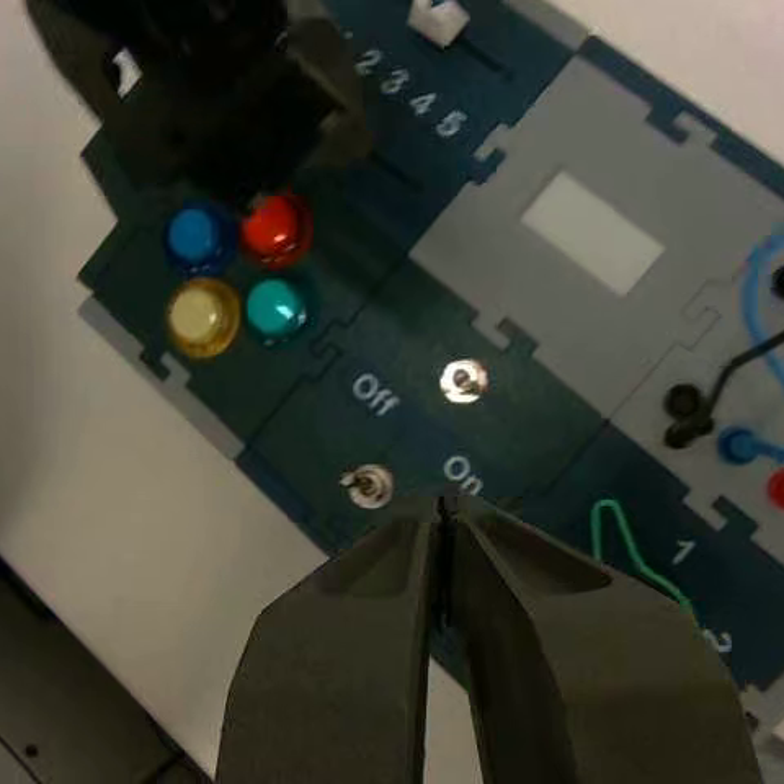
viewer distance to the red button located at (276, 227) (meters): 0.274
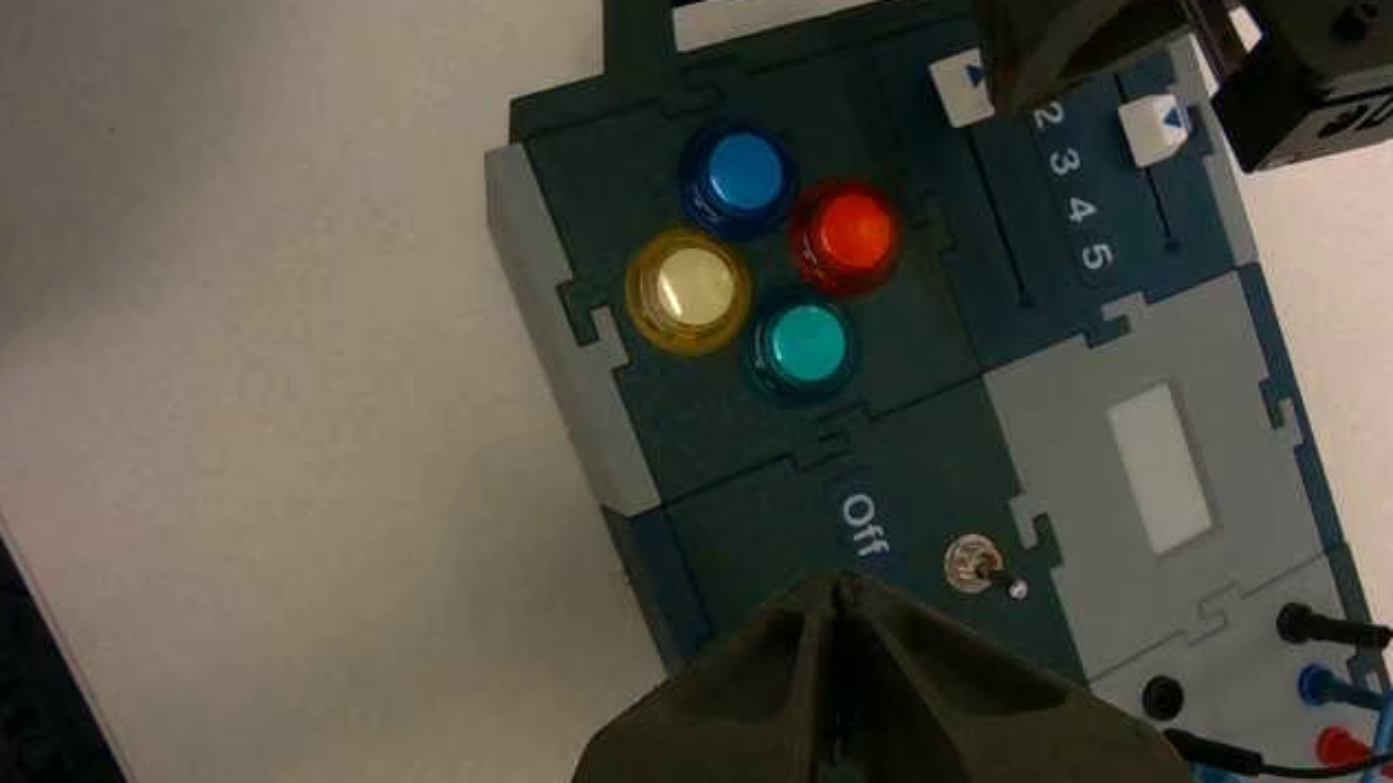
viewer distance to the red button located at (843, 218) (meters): 0.251
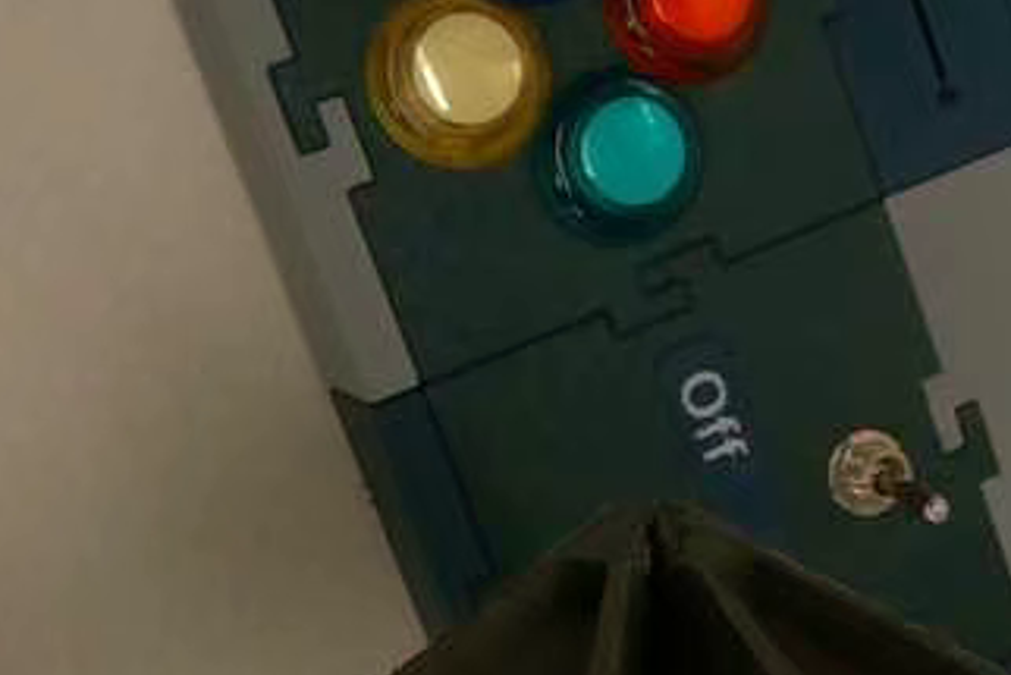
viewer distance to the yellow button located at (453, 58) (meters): 0.235
